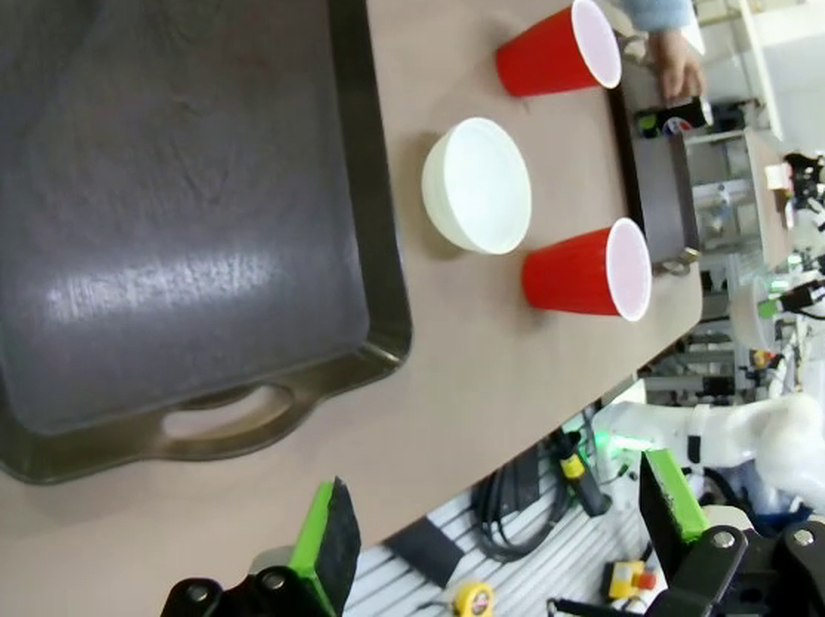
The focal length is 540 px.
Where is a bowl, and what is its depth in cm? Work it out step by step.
Location: (476, 179)
Edge pixels: (476, 119), (476, 252)
Size in the image = 252 - 119 = 133 px
Actual size ≈ 10.7 cm
Distance from the camera = focal length * actual size / size in the image = 540 * 10.7 / 133 = 43.4 cm
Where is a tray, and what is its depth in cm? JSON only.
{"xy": [199, 246], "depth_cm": 29.2}
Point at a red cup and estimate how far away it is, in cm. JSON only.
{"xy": [568, 54], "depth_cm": 44.9}
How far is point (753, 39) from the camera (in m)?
3.283
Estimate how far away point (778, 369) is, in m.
2.464
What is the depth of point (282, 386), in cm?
32.3
